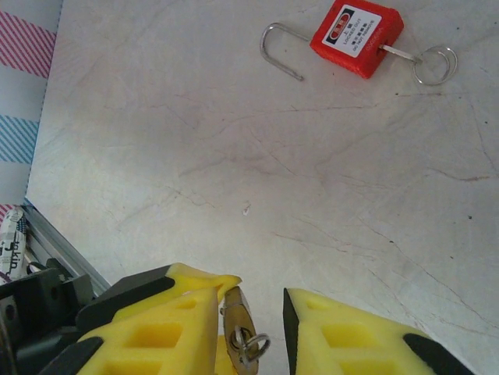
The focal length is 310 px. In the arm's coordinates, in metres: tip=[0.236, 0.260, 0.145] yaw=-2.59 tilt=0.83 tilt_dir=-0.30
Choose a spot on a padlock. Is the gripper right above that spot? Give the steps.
Padlock: pixel (359, 30)
Spot straight below the gripper: (370, 263)
Error right in the image ~ 0.010 m (as if seen from straight overhead; perspective puts the point's pixel left of the landing spot)
Error up in the image ~ 0.146 m
Image right, in the arm's axes = (cos(yaw), sin(yaw)) = (cos(-2.59), sin(-2.59)) = (-0.852, -0.524)
Image up, in the arm's axes = (-sin(yaw), cos(yaw)) = (0.524, -0.852)
Move = error right * image right + error up * image up = 0.010 * (-0.852, -0.524) + 0.146 * (0.524, -0.852) = (0.068, -0.130) m
Target = tip + move = (0.236, 0.260) + (0.068, -0.130) = (0.304, 0.130) m
Length of the move = sqrt(0.068**2 + (-0.130)**2) = 0.147 m
Lined up (within 0.02 m)? 0.147 >= 0.02, so no
